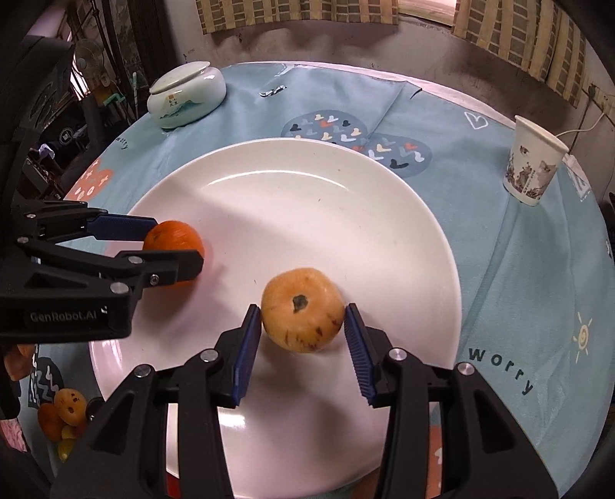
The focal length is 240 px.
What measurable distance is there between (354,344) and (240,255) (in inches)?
4.09

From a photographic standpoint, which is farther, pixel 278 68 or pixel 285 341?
pixel 278 68

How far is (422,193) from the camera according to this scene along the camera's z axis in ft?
0.615

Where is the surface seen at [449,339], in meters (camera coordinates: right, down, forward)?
(0.074, 0.045, 0.098)

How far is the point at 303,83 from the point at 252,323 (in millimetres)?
377

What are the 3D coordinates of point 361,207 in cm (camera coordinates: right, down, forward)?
(4.1, -3.1, 16.6)

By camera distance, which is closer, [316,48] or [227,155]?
[227,155]

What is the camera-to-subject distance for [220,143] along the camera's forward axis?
0.822ft

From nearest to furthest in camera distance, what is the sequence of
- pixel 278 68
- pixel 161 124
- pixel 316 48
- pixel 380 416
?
pixel 380 416
pixel 161 124
pixel 278 68
pixel 316 48

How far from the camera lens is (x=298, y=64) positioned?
1.252 ft

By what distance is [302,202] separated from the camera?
0.180m

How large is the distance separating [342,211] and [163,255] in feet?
0.403

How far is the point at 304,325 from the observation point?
0.106 meters

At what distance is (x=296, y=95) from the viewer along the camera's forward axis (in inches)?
11.68

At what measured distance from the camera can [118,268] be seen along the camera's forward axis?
2.79 inches

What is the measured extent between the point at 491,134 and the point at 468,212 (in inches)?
7.16

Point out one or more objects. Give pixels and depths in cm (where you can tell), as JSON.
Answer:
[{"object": "pale lidded ceramic jar", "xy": [186, 94], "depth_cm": 25.6}, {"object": "tan-yellow round fruit", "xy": [304, 311], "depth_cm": 10.9}, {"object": "orange", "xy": [177, 236], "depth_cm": 13.5}, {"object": "paper cup", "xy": [532, 165]}, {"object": "large white plate", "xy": [308, 173], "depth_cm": 18.6}]

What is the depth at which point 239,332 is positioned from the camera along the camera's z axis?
0.093 metres
